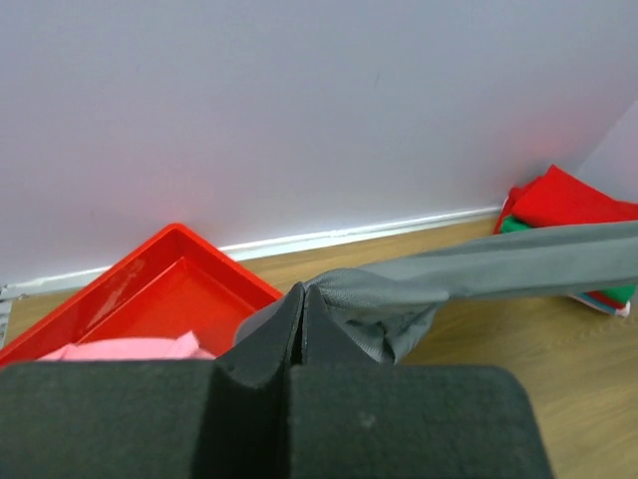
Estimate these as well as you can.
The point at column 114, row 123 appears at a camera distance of 50.4 centimetres.
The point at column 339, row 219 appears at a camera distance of 77.8 centimetres.
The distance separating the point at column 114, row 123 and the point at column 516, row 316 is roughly 72.3 centimetres.
